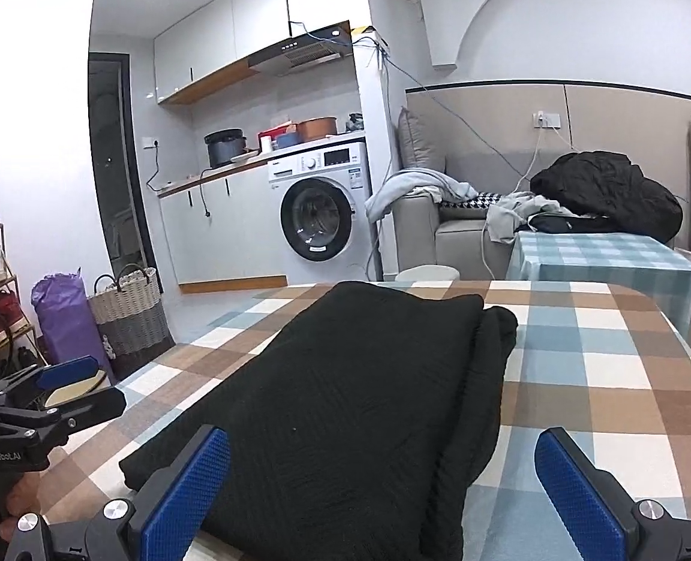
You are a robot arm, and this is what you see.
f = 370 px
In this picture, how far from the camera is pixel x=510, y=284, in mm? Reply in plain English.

The depth of pixel x=510, y=284 is 538 millimetres.

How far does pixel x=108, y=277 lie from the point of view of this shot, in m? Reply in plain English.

The distance between the lens and pixel x=108, y=277 is 1.621 metres.

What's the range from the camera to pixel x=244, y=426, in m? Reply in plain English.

In camera coordinates, pixel x=244, y=426 has a depth of 0.234 metres.

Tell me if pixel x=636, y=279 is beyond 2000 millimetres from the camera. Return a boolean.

false

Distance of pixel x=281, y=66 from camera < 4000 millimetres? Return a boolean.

true

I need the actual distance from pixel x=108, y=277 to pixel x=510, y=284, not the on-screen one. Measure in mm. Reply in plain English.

Going straight from pixel x=108, y=277 to pixel x=510, y=284 covers 1844 millimetres.

